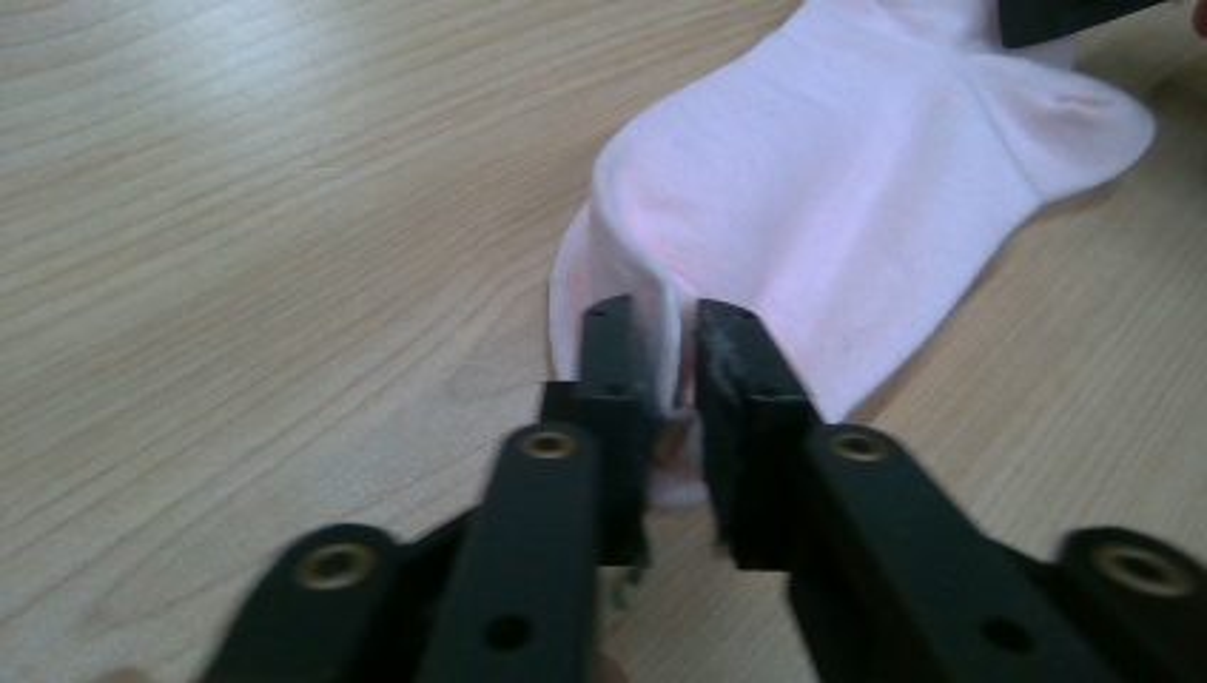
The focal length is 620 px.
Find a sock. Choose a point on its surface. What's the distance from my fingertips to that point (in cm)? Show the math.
Where the fingertips would meet: at (656, 382), depth ~ 11.4 cm
Sock: at (815, 192), depth ~ 13.4 cm
Forward = object depth - fingertip depth = 13.4 - 11.4 = 2.0 cm
Right of the fingertips ~ 3.6 cm
Down from the fingertips ~ -4.0 cm
Distance = sqrt(forward**2 + right**2 + down**2) = sqrt(2.0**2 + 3.6**2 + (-4.0)**2) = 5.7 cm
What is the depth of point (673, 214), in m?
0.11
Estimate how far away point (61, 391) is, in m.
0.10
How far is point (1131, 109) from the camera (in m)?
0.18
